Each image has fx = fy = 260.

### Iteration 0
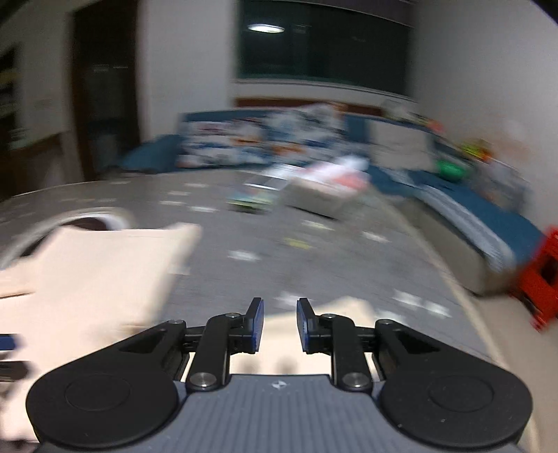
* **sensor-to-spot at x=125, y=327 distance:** 7.9 inches
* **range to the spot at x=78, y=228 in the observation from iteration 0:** 14.4 inches
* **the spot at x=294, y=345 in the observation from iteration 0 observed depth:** 7.9 inches

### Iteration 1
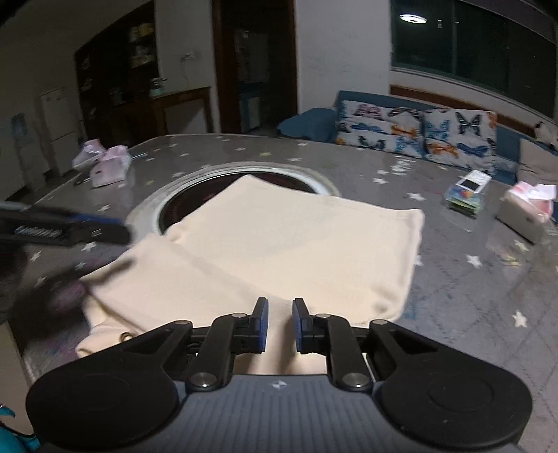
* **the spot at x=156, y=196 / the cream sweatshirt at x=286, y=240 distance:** 10.5 inches

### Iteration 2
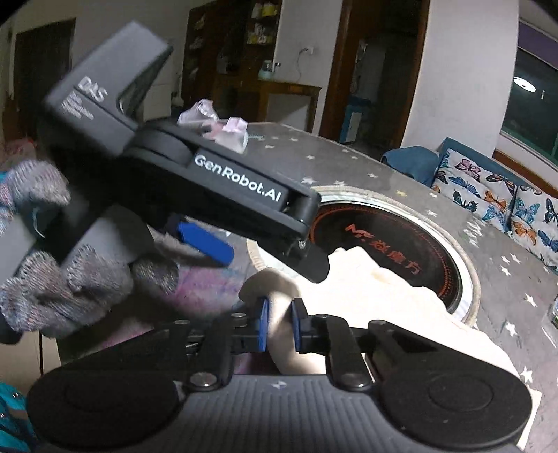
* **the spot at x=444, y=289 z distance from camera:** 10.4 inches
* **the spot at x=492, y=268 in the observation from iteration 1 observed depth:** 9.1 inches
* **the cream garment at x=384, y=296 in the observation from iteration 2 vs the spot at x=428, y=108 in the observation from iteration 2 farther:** the spot at x=428, y=108 in the observation from iteration 2
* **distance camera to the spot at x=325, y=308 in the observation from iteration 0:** 9.8 inches
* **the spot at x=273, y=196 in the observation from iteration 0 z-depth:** 18.5 inches
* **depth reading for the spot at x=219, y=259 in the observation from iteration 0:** 12.2 inches
